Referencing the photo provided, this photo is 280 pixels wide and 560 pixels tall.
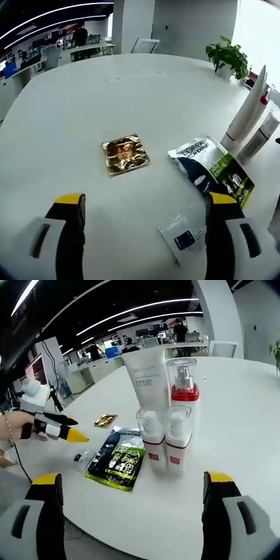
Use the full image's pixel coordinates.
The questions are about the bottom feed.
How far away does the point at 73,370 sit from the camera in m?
3.10

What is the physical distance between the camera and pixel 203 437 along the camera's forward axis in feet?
0.79

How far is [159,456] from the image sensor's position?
0.554 ft

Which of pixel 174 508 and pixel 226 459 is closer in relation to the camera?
pixel 174 508

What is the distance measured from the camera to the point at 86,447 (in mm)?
308

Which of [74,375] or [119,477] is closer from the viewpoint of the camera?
[119,477]

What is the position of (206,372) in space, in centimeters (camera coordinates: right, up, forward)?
(34.6, 23.9, 53.5)

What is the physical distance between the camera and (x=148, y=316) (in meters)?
4.00

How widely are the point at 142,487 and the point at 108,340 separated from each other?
6.15m

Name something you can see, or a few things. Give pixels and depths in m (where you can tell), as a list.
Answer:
- table (251,426)
- small sachet (83,458): 0.277 m

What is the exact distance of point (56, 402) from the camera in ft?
2.48

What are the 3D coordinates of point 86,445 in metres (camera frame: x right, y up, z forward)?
(-0.147, -0.071, 0.315)

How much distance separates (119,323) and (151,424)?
6.00 m

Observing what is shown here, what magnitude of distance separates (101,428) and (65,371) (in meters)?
3.90

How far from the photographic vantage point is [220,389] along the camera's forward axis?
1.238 feet

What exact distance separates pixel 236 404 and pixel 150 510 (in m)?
0.36

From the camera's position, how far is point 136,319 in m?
4.18

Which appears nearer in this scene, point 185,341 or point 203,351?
point 203,351
